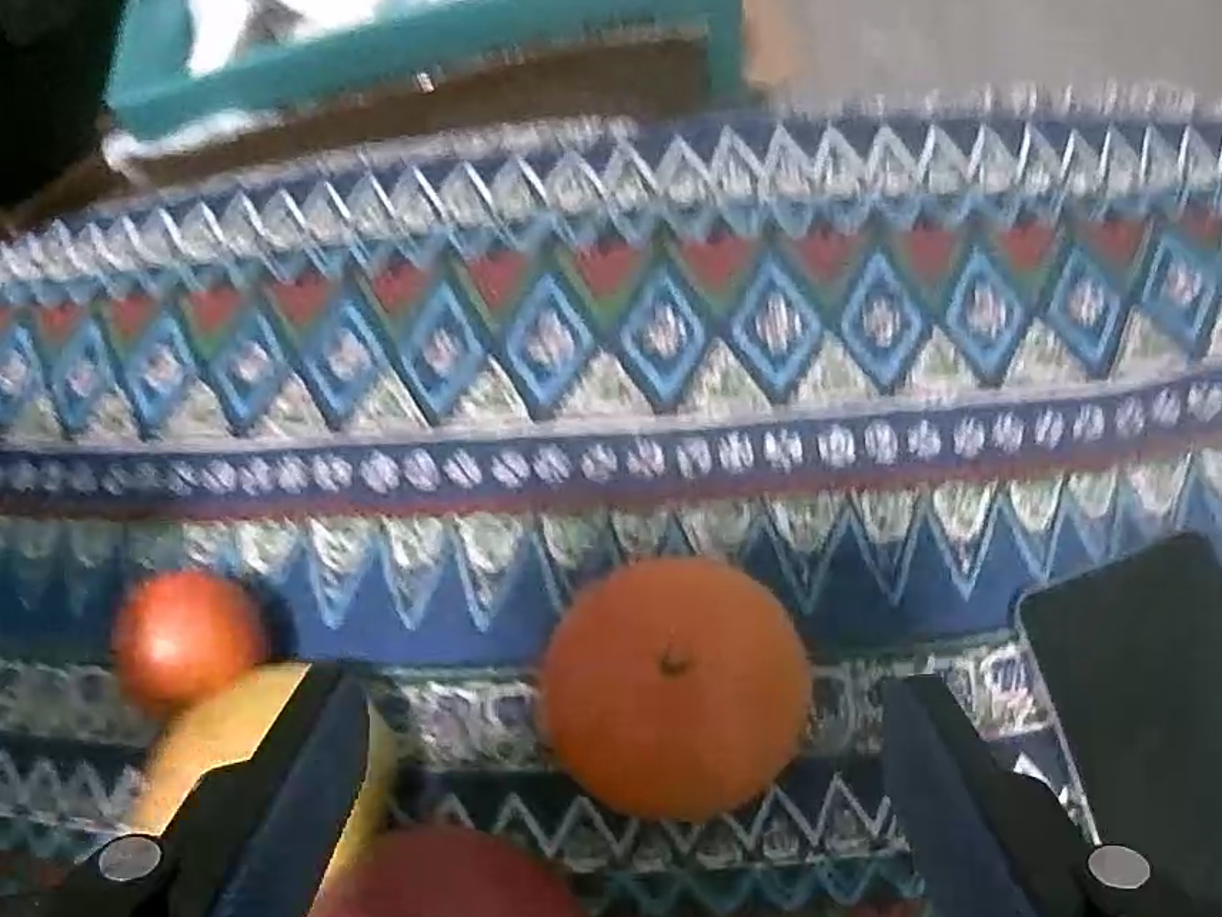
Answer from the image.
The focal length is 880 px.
(1) If a hand at the photo's centre retreats from the yellow-green fruit near (224,729), does it go left or right?
Solution: right
(2) Scanning the photo from the right edge inward, does the larger orange near (675,684) show up earlier than the yellow-green fruit near (224,729)?
Solution: yes
